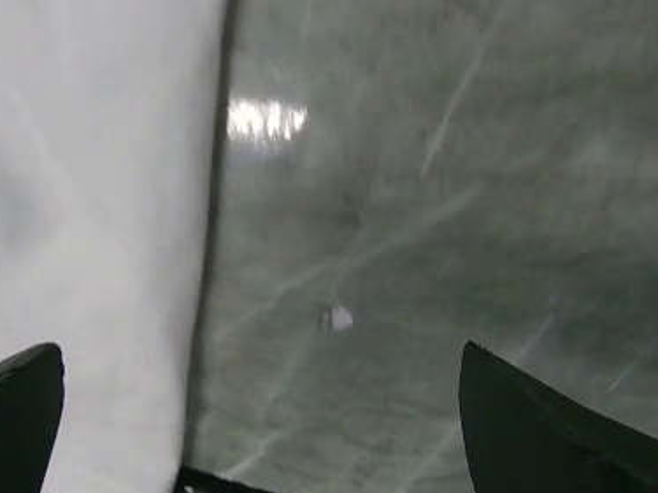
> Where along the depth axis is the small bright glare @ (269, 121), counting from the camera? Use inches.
Approx. 7 inches.
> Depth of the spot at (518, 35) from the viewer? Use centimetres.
Approx. 16 centimetres.
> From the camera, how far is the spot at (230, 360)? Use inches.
Approx. 9 inches.
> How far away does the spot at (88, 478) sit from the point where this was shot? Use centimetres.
Approx. 24 centimetres.
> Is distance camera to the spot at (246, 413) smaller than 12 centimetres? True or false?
False.
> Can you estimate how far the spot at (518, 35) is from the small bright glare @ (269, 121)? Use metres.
Approx. 0.06 metres.
